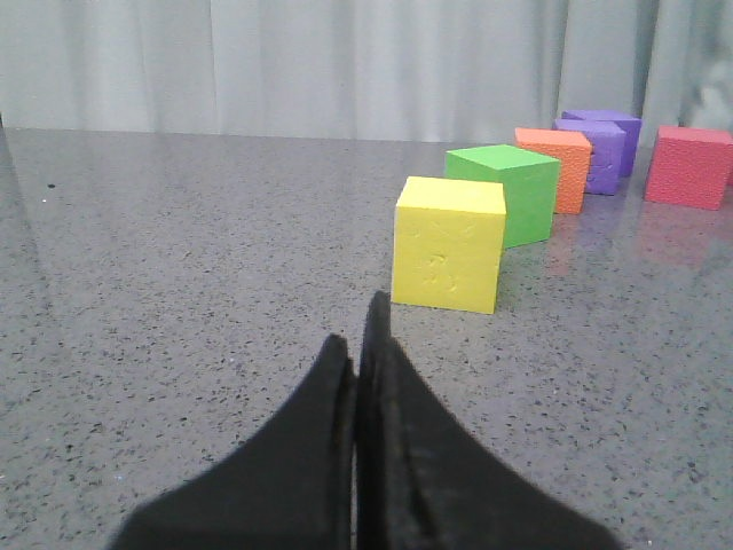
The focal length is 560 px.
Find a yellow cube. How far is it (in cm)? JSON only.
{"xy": [447, 243], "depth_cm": 31.2}
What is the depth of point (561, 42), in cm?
70.5
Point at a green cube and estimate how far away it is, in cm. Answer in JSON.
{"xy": [528, 202], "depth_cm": 40.9}
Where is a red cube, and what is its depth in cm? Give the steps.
Position in the image: (687, 166)
Endpoints: (685, 205), (696, 128)
Apparent span = √((696 − 685)² + (205 − 128)²) = 78 px
True span ≈ 7.4 cm
Distance from the camera = focal length × true span / apparent span = 560 × 7.4 / 78 = 53.1 cm
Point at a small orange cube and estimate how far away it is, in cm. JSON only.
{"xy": [558, 169], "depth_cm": 41.3}
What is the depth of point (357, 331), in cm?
30.3
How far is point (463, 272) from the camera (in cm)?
31.7
